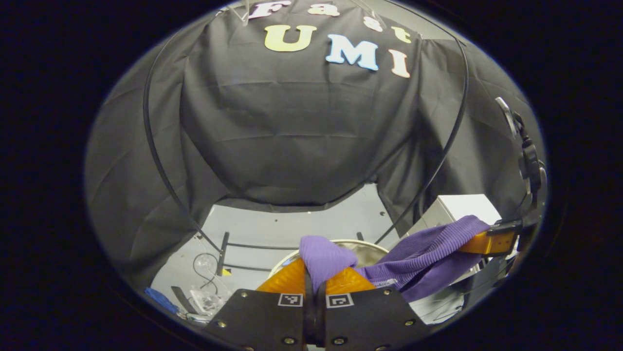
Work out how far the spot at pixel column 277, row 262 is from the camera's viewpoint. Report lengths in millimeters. about 647 millimeters
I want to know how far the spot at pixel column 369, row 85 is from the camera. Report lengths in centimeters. about 75.5 centimeters
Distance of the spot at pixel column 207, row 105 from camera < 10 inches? no
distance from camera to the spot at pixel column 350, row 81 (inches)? about 28.7 inches
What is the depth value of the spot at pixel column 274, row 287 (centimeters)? about 7.4 centimeters
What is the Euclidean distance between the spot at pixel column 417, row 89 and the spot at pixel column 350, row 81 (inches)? about 22.6 inches
